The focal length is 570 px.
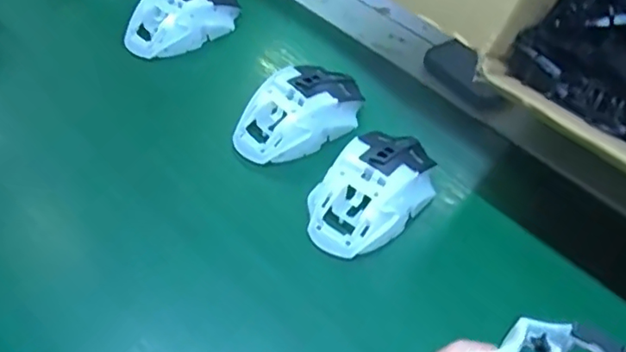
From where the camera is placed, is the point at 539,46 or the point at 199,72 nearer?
the point at 539,46

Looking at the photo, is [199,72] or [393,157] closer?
[393,157]

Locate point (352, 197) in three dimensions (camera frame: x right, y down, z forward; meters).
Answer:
(0.027, 0.015, 0.398)

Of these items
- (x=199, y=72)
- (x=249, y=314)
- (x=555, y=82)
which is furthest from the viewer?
(x=249, y=314)

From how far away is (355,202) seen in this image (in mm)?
390

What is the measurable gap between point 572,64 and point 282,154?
0.208m

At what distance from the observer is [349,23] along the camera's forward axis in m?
0.558

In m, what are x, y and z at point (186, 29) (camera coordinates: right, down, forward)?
(-0.113, -0.131, 0.516)

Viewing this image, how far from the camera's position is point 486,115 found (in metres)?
0.495

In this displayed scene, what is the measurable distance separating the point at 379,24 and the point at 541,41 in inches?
9.16

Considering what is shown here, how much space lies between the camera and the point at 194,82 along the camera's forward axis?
846mm

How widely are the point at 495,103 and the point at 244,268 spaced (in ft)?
2.410

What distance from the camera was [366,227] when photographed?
38.6 cm

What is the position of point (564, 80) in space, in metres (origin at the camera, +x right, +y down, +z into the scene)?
(0.151, -0.057, 0.344)

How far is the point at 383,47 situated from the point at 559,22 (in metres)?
0.211

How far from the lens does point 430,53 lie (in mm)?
521

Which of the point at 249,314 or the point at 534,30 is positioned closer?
the point at 534,30

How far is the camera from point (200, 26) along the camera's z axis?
20.71 inches

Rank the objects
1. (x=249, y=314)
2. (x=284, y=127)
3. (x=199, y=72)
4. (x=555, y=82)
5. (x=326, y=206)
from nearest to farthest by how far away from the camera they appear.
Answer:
(x=555, y=82), (x=326, y=206), (x=284, y=127), (x=199, y=72), (x=249, y=314)

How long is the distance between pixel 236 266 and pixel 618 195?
0.792 meters

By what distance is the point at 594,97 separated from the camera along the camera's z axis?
334mm

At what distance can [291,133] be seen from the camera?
0.436 metres

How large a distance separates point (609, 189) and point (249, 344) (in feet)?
2.823
